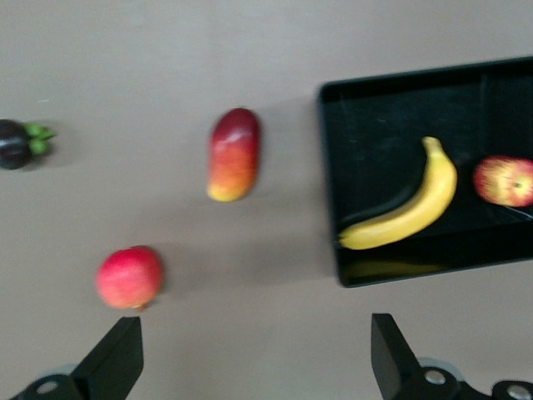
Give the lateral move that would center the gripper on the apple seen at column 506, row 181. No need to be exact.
From here, 29 cm to the right.
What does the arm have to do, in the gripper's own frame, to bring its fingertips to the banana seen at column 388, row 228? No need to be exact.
You'd move 15 cm to the right, 4 cm down and 35 cm forward.
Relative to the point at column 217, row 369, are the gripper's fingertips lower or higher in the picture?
In the picture, the gripper's fingertips appear higher than the point at column 217, row 369.
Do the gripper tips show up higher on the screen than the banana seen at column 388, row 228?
No.
